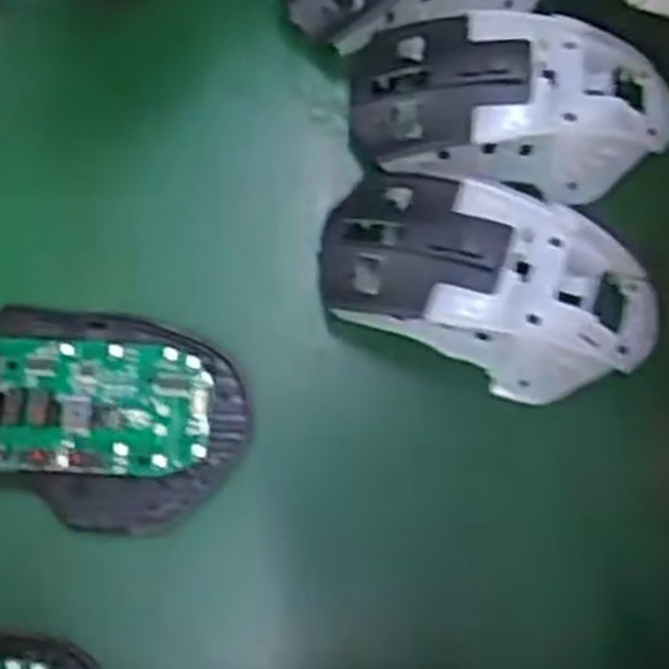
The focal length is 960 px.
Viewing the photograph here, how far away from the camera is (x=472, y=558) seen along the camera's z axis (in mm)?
389

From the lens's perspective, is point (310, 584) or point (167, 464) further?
point (310, 584)

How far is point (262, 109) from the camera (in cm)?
44.2

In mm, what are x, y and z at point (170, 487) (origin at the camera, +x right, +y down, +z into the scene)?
(-55, 52, 322)

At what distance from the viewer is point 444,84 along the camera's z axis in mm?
337

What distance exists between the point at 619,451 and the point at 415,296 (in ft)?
0.461

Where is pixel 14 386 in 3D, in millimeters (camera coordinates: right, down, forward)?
(-110, 18, 327)

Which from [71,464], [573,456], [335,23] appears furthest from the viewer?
[573,456]

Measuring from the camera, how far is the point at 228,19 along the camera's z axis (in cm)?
42.0

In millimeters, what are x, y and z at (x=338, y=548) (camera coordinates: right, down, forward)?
(2, 87, 390)

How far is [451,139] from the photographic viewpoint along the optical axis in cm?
33.7

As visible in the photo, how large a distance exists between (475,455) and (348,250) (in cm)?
12.9

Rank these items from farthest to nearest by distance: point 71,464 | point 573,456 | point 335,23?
point 573,456 → point 335,23 → point 71,464

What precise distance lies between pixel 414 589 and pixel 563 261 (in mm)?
144

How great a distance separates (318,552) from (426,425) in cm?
7.6

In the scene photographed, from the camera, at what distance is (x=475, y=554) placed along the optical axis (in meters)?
0.390

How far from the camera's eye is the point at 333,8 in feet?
1.185

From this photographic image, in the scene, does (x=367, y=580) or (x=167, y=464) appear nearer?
(x=167, y=464)

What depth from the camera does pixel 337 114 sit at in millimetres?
365

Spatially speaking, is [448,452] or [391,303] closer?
[391,303]

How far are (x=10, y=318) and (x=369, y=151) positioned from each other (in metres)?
0.188

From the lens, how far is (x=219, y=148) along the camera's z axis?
449mm

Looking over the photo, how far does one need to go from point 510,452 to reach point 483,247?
0.418 ft
